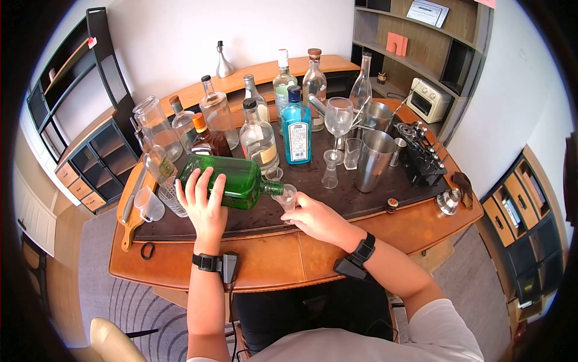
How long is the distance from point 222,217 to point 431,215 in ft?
1.796

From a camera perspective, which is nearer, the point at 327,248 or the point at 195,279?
the point at 195,279

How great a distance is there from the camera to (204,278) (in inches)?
11.89

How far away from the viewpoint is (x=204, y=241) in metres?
0.329

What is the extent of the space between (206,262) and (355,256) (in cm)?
30.5

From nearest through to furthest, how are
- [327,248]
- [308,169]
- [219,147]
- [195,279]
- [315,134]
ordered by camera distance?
[195,279] < [327,248] < [219,147] < [308,169] < [315,134]

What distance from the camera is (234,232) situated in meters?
0.439

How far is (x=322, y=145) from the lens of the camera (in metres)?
0.623

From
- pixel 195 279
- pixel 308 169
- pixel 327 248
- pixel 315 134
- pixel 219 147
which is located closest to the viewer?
pixel 195 279

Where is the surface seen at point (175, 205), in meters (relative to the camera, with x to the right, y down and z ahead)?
(-0.325, 0.069, 0.419)

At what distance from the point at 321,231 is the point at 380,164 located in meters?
0.207

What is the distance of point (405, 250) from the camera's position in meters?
0.379

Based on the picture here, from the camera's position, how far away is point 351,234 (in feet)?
1.130

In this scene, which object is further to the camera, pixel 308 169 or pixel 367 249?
pixel 308 169

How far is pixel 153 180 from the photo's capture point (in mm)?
512

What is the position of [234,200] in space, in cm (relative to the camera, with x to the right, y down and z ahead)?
(-11.6, 3.9, 33.6)

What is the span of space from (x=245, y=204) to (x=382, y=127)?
0.415 meters

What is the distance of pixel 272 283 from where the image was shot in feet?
1.167

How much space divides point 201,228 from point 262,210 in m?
0.179

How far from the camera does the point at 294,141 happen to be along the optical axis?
49.3 cm

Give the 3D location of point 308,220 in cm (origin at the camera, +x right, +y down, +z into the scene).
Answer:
(2.4, 8.1, 36.1)

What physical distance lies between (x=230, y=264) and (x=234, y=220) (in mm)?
144
